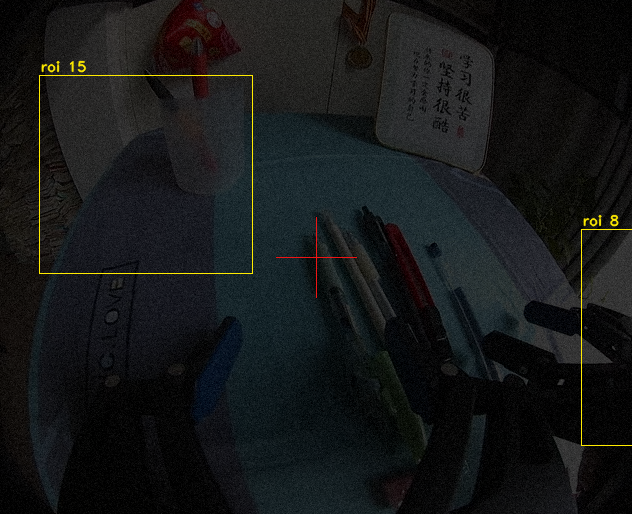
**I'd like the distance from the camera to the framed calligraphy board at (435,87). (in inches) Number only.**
10.2

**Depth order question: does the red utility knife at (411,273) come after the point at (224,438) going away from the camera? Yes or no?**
Yes

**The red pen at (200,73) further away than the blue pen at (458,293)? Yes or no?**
No

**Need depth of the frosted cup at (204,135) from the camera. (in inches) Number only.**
6.2

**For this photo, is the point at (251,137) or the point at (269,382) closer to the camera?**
point at (269,382)

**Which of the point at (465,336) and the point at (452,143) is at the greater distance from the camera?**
point at (452,143)

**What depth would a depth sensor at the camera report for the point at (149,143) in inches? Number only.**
10.6

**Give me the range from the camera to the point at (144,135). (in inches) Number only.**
11.4

